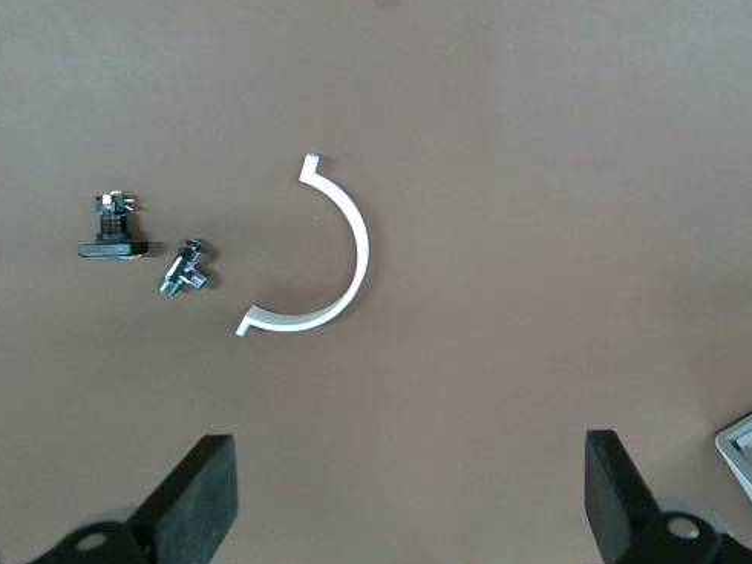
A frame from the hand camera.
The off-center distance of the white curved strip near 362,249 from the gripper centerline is 3.0 in to the left.
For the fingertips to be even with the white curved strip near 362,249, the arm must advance 16.4 in.
